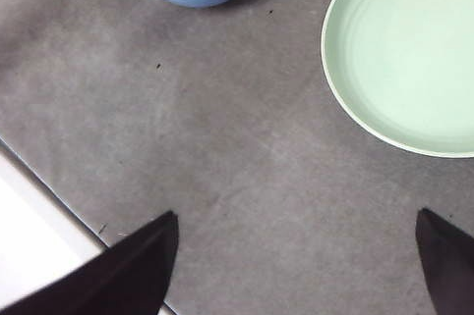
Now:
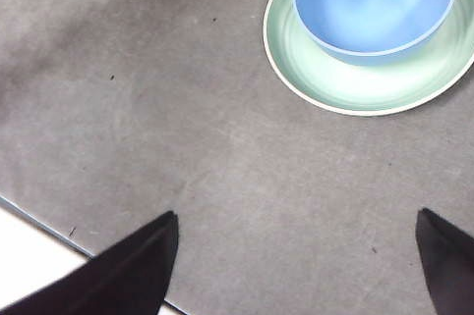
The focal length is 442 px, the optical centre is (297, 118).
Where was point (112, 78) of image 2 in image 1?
[158, 66]
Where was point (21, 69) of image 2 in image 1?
[71, 44]
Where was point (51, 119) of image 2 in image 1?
[94, 103]
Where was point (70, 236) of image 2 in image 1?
[100, 233]
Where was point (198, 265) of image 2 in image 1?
[221, 291]
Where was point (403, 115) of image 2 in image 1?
out of view
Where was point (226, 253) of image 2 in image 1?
[252, 284]
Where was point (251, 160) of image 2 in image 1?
[291, 182]
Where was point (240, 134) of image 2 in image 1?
[283, 151]
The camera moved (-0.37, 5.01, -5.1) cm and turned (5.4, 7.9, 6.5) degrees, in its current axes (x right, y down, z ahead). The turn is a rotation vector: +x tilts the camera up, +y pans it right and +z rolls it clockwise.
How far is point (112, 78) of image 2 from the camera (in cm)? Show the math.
In image 1: (158, 66)
Lens distortion: small
With the camera's turn undone = (158, 66) rotated by (-5.4, -7.9, -6.5) degrees = (86, 127)
Shift in y = 127 - 78 = 49 px
Pixels from centre = 127 - 118 = 9 px
Depth = (focal length * move down - pixels from centre * move ahead) / shift = (442 * 5.01 - 9 * (-5.1)) / 49 = (2214.42 - (-45.9)) / 49 = 2260.32 / 49 = 46.1 cm
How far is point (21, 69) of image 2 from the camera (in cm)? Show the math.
In image 1: (71, 44)
Lens distortion: small
With the camera's turn undone = (71, 44) rotated by (-5.4, -7.9, -6.5) degrees = (-15, 113)
Shift in y = 113 - 69 = 44 px
Pixels from centre = 113 - 118 = -5 px
Depth = (focal length * move down - pixels from centre * move ahead) / shift = (442 * 5.01 - (-5) * (-5.1)) / 44 = (2214.42 - 25.5) / 44 = 2188.92 / 44 = 49.7 cm
